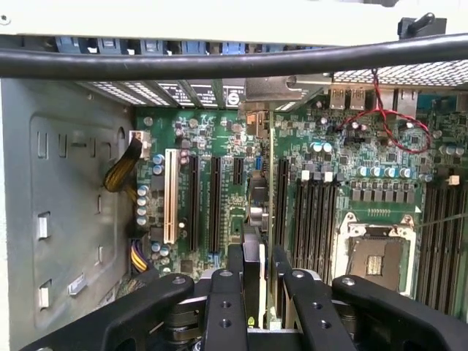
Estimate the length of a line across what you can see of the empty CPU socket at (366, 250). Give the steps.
Physical span: about 7.8 cm
Edges: (337, 243), (414, 262)
Span in the image = sqrt((414 - 337)^2 + (262 - 243)^2) = 79 px
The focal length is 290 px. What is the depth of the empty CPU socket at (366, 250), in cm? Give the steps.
Depth = focal length * physical span / span in the image = 290 * 7.8 / 79 = 28.6 cm
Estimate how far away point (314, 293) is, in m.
0.095
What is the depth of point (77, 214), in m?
0.185
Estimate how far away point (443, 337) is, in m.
0.072
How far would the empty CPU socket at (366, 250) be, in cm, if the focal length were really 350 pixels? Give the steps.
Depth = focal length * physical span / span in the image = 350 * 7.8 / 79 = 34.6 cm
